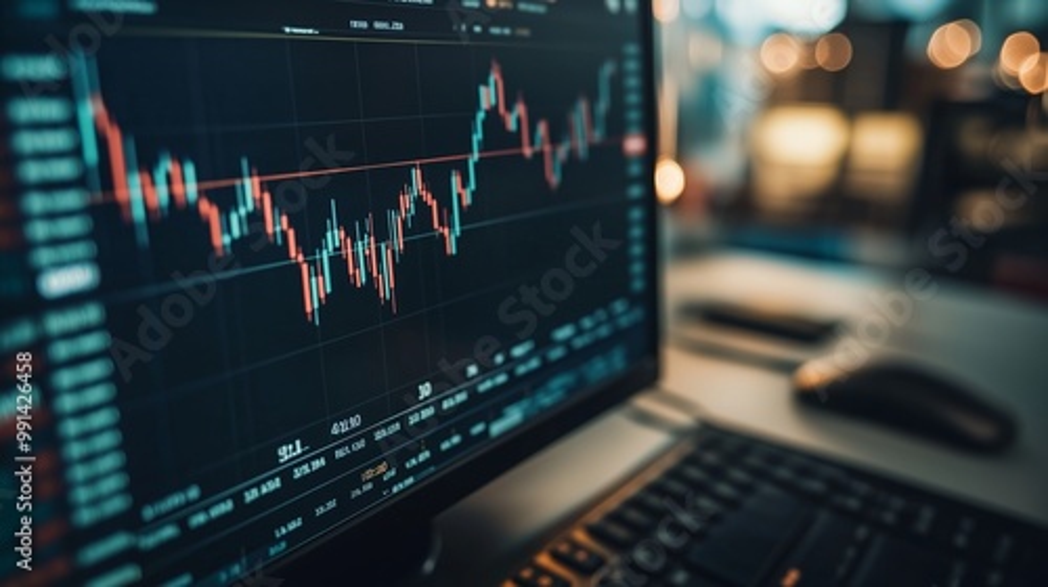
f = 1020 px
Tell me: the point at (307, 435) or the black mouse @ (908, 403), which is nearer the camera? the point at (307, 435)
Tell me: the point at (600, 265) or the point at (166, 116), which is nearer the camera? the point at (166, 116)
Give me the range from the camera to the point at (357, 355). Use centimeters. 29.6 cm
